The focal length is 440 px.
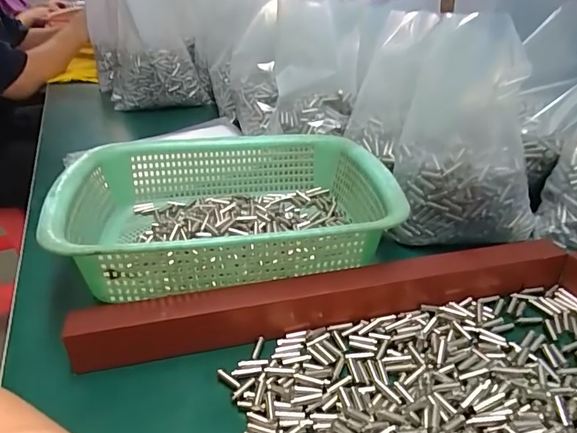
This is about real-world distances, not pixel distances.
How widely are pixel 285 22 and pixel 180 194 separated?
300 millimetres

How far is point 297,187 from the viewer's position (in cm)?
54.1

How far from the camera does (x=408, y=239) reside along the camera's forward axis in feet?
1.45

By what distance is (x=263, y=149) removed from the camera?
1.704ft

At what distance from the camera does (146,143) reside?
1.651ft

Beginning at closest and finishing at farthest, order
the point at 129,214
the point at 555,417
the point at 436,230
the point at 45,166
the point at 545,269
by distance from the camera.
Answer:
the point at 555,417 < the point at 545,269 < the point at 436,230 < the point at 129,214 < the point at 45,166

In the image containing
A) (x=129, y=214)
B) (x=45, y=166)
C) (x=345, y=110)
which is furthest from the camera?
(x=45, y=166)

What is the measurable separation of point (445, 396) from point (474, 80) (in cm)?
29.5

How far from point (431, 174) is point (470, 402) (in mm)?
198

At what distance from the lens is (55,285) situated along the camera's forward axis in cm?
37.9

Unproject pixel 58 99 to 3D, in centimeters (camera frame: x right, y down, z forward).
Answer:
(-52.6, -26.8, 101.8)

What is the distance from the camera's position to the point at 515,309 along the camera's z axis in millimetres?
360

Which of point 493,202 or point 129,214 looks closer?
point 493,202

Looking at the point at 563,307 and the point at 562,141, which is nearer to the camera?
the point at 563,307

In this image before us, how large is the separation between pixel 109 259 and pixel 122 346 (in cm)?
6.3

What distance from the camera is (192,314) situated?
31.8cm

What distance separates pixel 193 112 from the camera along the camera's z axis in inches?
34.68

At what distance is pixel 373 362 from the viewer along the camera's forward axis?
0.32m

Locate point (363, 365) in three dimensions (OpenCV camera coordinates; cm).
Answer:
(5.3, 10.6, 31.4)

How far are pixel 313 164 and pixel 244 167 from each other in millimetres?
83

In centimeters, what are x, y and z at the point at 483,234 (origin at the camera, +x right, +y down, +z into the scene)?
(18.8, 1.7, 42.1)

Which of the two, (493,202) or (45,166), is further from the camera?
(45,166)

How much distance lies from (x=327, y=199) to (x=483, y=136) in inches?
7.20
